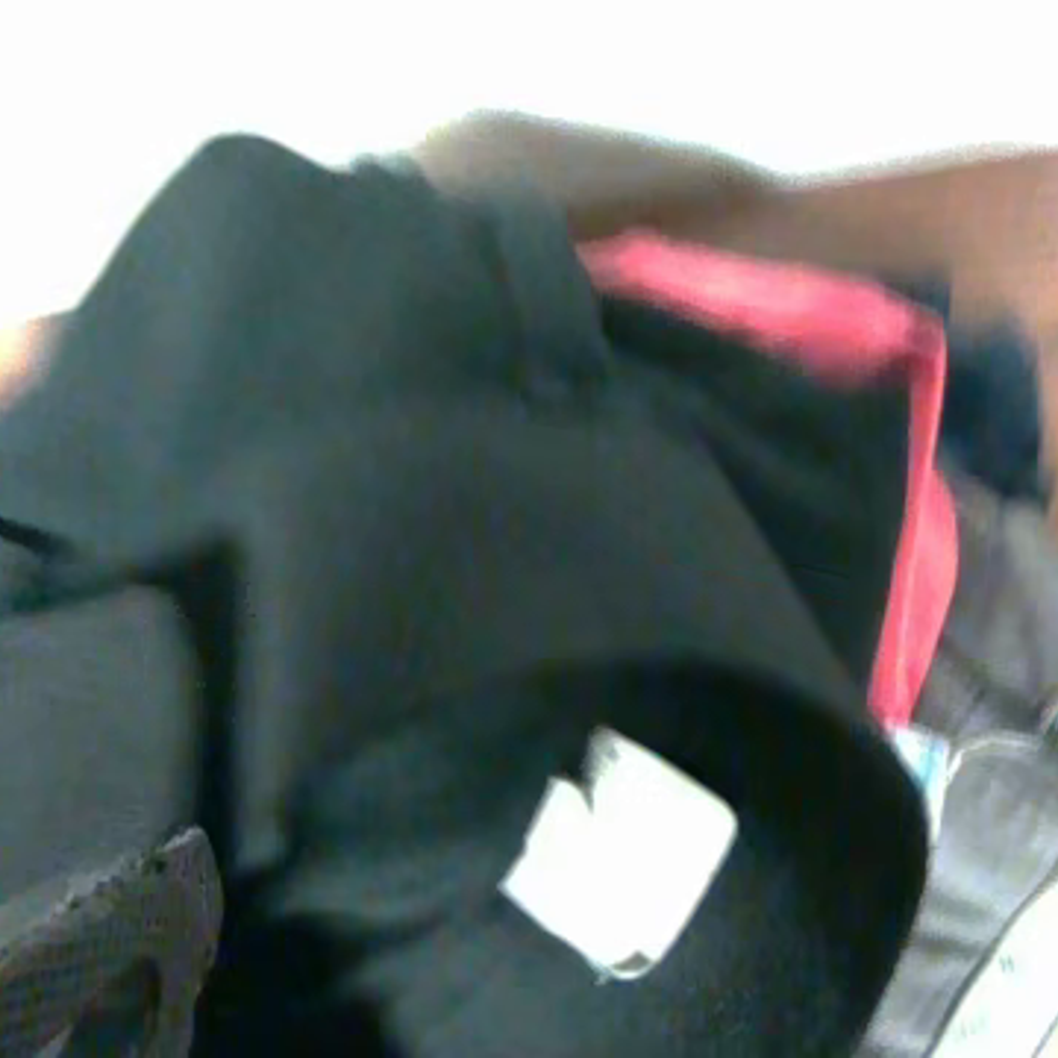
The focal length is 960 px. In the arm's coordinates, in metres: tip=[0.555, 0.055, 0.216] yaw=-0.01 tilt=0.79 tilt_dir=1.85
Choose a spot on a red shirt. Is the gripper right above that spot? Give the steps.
Red shirt: at (768, 304)
Spot straight below the gripper: (858, 833)
Error right in the picture ~ -0.006 m
Error up in the picture ~ 0.126 m
Picture right, in the arm's axes = (cos(yaw), sin(yaw)) = (cos(-0.01), sin(-0.01)) = (1.000, -0.010)
Picture up, in the arm's axes = (-sin(yaw), cos(yaw)) = (0.010, 1.000)
Move = error right * picture right + error up * picture up = -0.006 * (1.000, -0.010) + 0.126 * (0.010, 1.000) = (-0.005, 0.126) m
Target = tip + move = (0.555, 0.055) + (-0.005, 0.126) = (0.550, 0.181) m
Distance to move = sqrt((-0.005)**2 + 0.126**2) = 0.126 m
Lined up (within 0.02 m)? 0.126 >= 0.02, so no
